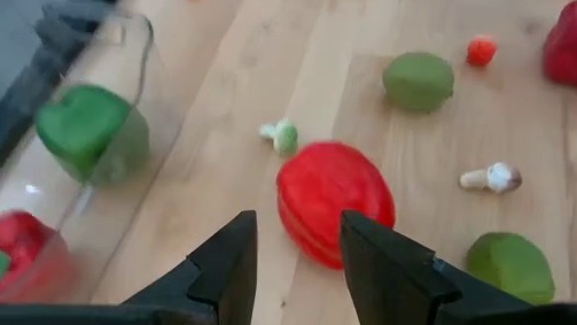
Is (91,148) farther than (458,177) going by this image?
No

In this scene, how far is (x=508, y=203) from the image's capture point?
30.2cm

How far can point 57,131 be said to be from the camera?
0.27m

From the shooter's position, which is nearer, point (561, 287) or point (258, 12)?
point (561, 287)

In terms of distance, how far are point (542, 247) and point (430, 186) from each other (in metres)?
0.09

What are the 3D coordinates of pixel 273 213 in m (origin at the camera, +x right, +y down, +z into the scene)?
(-0.013, 0.042, 0.309)

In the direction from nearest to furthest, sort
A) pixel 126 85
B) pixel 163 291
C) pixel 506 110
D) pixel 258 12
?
1. pixel 163 291
2. pixel 506 110
3. pixel 126 85
4. pixel 258 12

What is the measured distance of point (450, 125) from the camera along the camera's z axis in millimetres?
340

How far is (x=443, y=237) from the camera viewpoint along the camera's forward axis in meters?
0.29

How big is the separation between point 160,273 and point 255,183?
4.24 inches

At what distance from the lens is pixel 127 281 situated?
0.943 feet

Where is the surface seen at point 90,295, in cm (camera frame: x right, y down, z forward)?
(-15.8, 10.6, 28.3)

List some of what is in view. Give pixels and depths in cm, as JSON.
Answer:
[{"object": "basket", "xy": [114, 39], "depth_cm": 42.5}, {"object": "red pepper", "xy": [333, 201], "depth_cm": 23.8}]

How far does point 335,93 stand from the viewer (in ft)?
1.20

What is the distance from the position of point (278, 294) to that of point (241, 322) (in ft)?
0.68

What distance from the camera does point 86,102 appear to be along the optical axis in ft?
0.94

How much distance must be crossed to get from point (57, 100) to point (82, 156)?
2.76 inches

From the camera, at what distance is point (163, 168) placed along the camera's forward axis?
336 millimetres
